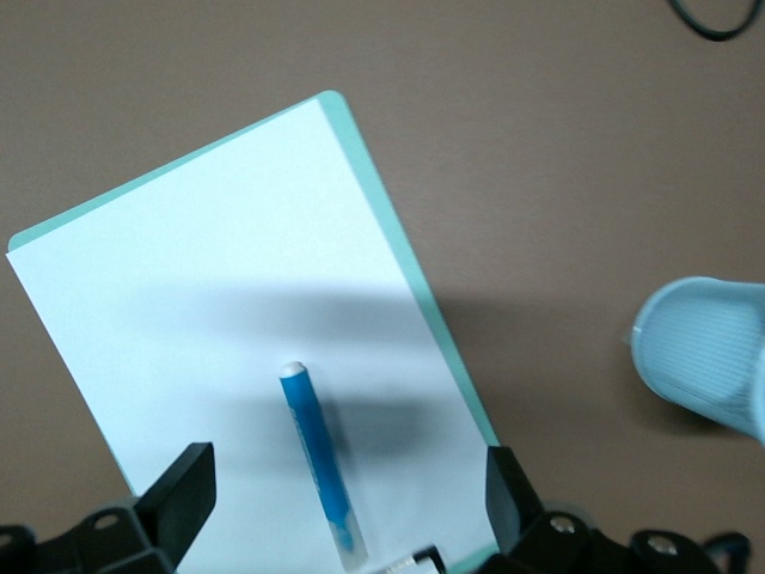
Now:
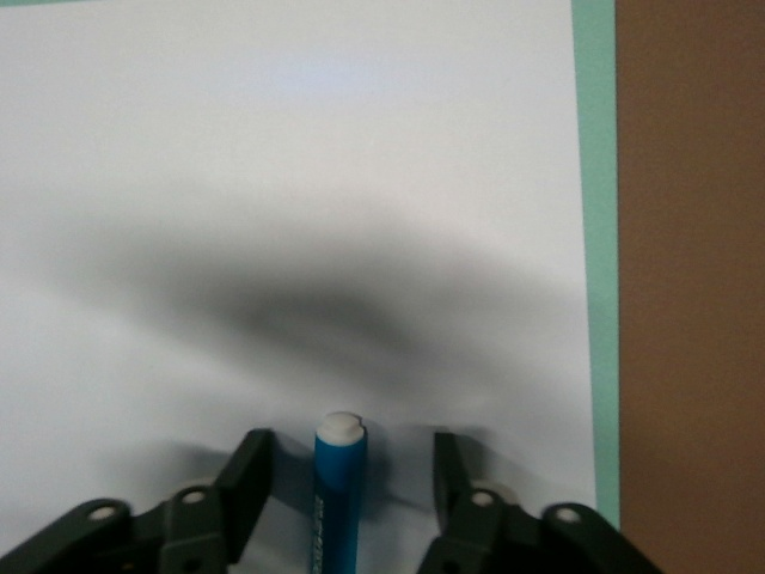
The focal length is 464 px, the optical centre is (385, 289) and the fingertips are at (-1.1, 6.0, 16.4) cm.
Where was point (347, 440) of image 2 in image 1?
[294, 373]
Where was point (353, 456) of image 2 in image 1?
[300, 380]
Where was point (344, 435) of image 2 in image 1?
[292, 371]
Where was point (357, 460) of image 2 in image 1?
[304, 382]
